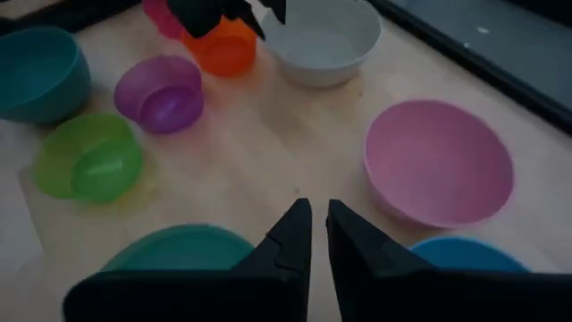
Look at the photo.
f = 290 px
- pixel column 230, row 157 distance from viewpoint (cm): 38.7
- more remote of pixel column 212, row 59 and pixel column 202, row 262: pixel column 212, row 59
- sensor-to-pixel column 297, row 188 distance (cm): 36.3
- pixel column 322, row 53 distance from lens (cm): 47.4
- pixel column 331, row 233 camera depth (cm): 9.2
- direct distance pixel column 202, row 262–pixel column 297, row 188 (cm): 14.1
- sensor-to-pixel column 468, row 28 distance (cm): 149.5
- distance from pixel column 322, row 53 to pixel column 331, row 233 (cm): 43.3
